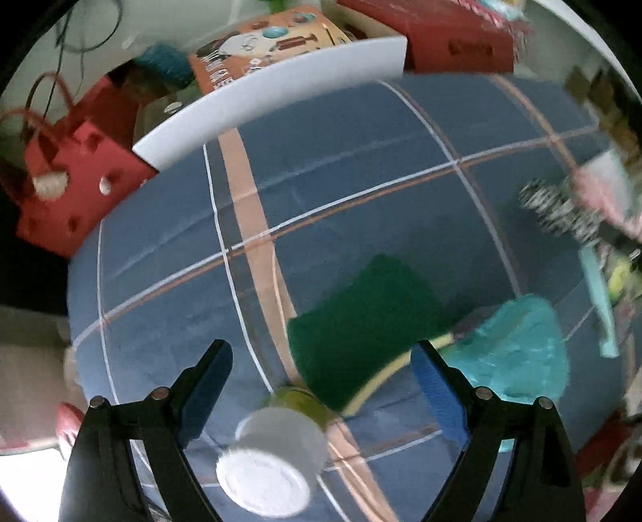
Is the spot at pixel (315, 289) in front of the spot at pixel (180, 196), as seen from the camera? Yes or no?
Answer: Yes.
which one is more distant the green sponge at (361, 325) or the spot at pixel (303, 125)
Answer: The spot at pixel (303, 125).
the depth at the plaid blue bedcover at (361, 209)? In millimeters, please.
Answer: 203 millimeters.
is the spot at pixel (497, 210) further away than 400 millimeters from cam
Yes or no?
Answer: No.
